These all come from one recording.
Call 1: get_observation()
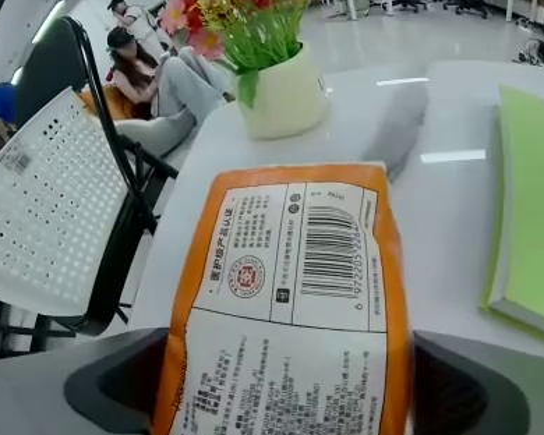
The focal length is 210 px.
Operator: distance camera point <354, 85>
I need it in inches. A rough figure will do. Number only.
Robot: 10
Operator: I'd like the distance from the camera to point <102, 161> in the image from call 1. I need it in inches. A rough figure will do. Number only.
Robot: 13
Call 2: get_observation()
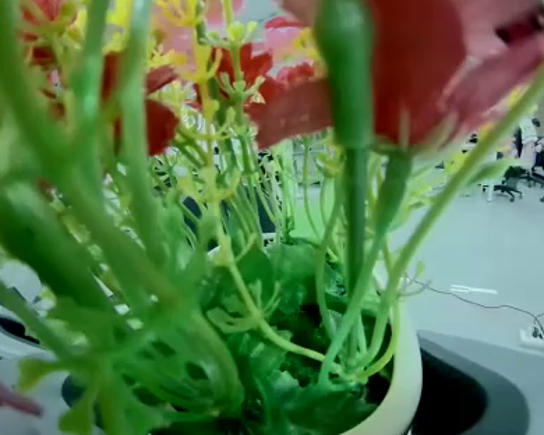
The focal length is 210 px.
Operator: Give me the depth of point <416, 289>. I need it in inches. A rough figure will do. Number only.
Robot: 42
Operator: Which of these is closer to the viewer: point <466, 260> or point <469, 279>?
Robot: point <469, 279>
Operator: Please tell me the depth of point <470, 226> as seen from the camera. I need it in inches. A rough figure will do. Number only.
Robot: 61
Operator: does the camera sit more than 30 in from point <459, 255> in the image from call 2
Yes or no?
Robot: yes
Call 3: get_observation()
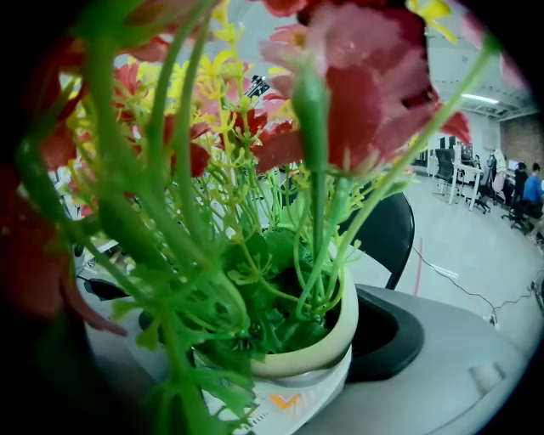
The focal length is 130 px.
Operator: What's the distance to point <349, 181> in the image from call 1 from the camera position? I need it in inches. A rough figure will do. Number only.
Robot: 4
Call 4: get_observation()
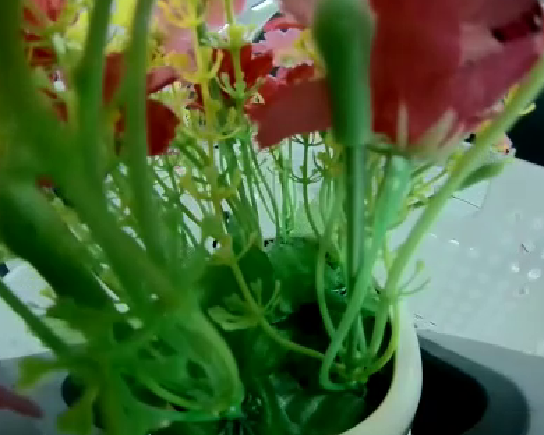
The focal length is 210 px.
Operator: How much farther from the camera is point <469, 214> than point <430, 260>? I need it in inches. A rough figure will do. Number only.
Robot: 6
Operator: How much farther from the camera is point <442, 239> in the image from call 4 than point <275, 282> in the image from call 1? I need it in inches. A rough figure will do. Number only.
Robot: 28
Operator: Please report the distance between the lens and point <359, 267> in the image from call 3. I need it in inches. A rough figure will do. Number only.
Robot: 9
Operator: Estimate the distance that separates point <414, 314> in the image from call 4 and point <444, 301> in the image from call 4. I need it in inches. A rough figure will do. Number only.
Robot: 5
